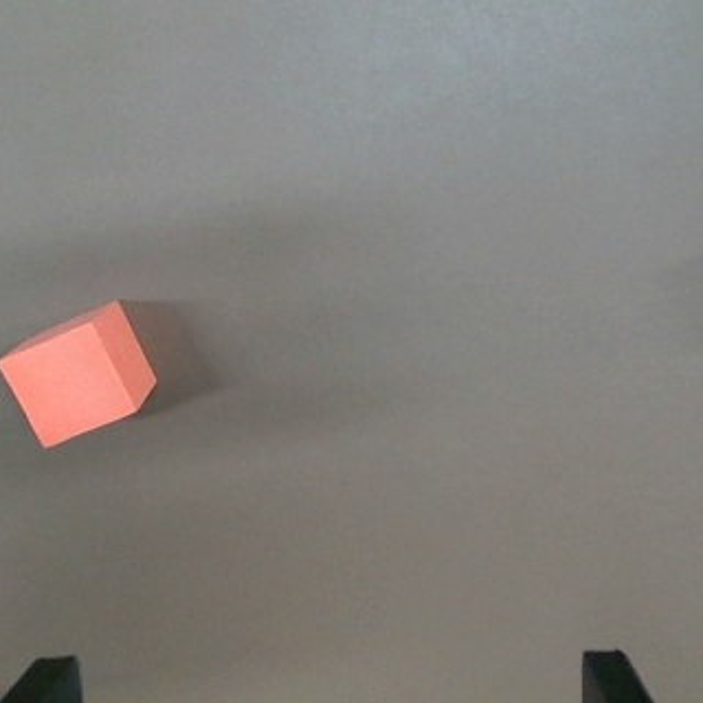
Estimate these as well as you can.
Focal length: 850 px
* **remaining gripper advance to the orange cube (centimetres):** 33.2
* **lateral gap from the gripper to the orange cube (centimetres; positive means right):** -16.5
